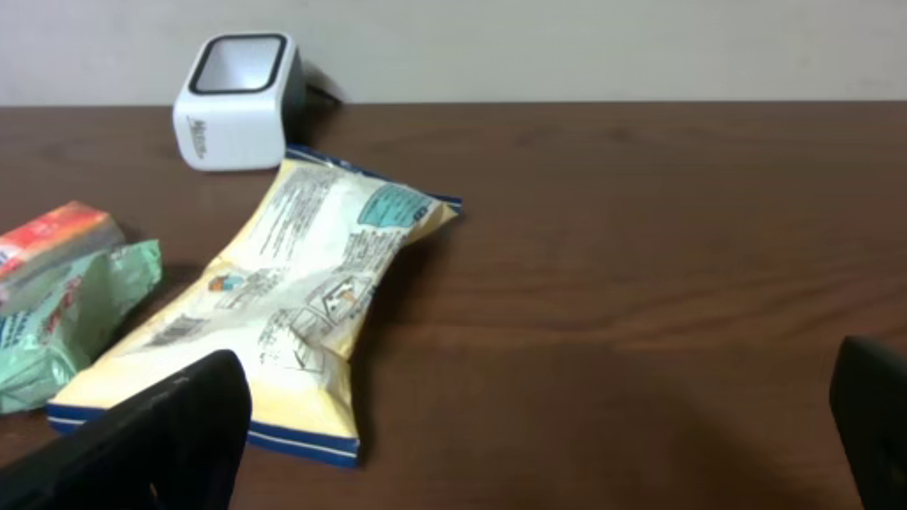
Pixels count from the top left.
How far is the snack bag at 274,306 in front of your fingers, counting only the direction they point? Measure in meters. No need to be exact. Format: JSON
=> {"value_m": 0.16}
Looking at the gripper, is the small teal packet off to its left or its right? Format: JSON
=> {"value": "left"}
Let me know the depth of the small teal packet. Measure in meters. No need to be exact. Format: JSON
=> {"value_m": 0.27}
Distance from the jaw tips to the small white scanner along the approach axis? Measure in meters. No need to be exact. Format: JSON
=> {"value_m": 0.37}
